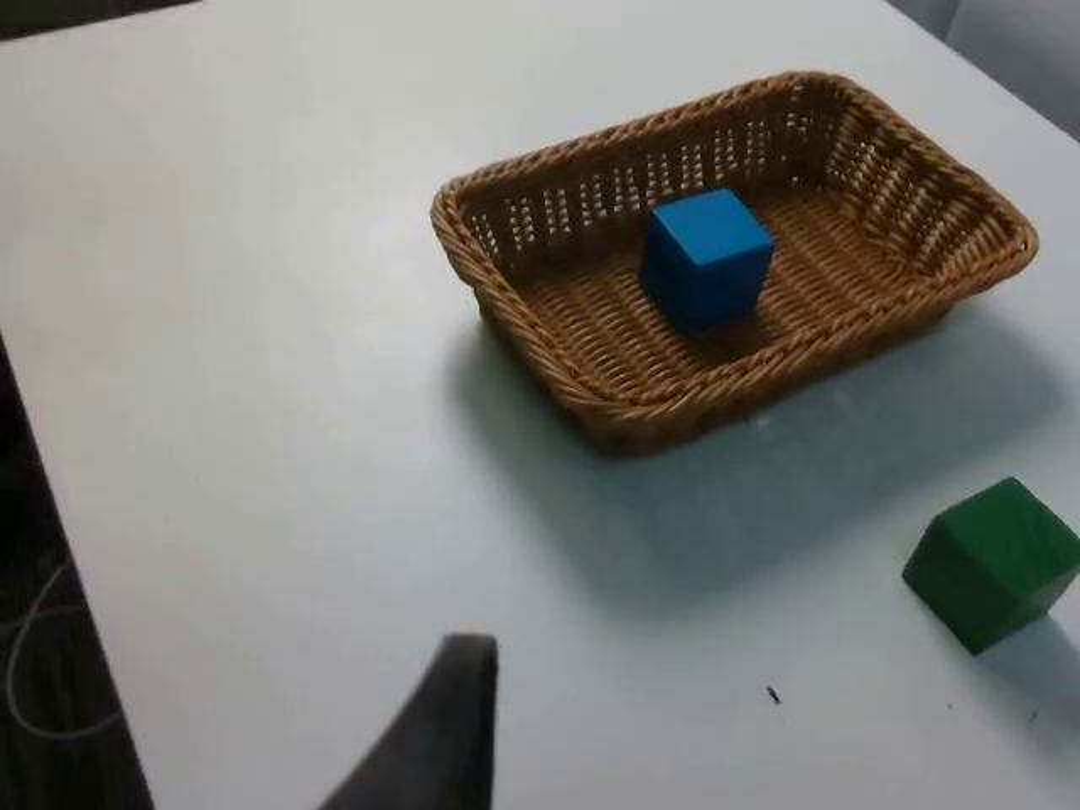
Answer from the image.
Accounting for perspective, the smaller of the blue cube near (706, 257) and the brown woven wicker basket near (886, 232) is the blue cube.
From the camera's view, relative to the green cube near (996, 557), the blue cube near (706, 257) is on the left.
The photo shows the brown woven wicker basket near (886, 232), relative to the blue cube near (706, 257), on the right.
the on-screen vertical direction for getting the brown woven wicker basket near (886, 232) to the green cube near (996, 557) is down
